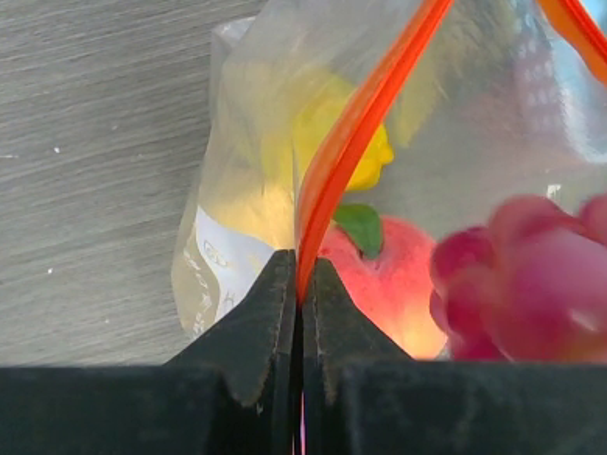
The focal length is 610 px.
Input: Give the depth of pixel column 165, row 95 relative to the camera.
Output: Pixel column 165, row 95 appears at a camera distance of 36.2 cm.
Input: what depth is pixel column 100, row 58 at
Output: From the viewpoint of this photo, pixel column 100, row 58 is 35.7 cm away.
Input: Figure out whether pixel column 19, row 21 or pixel column 312, row 326 is nearer the camera.
Output: In the comparison between pixel column 312, row 326 and pixel column 19, row 21, the closer to the camera is pixel column 312, row 326.
Input: How much distance separates the camera from pixel column 175, row 338?
Output: The z-distance from the camera to pixel column 175, row 338 is 37.9 cm.
